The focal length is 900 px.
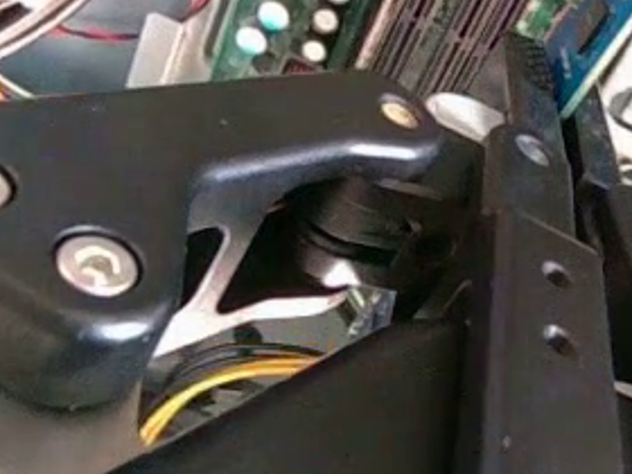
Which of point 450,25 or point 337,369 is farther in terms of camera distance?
point 450,25

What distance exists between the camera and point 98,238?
0.265 feet

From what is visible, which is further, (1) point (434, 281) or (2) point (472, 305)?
(1) point (434, 281)

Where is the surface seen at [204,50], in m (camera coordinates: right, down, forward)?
(-0.031, -0.052, 0.255)

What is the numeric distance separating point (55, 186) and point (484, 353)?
1.61 inches

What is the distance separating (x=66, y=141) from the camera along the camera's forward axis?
3.47 inches

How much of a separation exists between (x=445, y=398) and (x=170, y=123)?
4.0cm

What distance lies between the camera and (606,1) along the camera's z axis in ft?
0.480

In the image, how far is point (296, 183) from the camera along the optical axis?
10.5 cm

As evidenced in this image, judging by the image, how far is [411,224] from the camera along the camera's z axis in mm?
116

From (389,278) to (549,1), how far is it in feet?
0.418

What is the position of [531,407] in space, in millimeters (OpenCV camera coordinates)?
(18, 14, 75)

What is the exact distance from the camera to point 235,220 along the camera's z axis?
100 mm

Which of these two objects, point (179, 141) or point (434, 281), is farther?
point (434, 281)

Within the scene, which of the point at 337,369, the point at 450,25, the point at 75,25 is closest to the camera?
the point at 337,369

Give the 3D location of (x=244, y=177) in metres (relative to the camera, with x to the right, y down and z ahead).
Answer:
(-0.007, -0.006, 0.097)

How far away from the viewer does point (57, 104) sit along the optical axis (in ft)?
0.302

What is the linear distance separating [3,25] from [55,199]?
0.122m

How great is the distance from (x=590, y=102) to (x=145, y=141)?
0.087 metres

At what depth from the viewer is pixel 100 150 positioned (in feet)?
0.292

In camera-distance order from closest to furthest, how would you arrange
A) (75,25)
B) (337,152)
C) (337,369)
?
(337,369)
(337,152)
(75,25)

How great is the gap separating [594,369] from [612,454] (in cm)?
1.1

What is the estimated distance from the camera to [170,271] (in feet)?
0.263
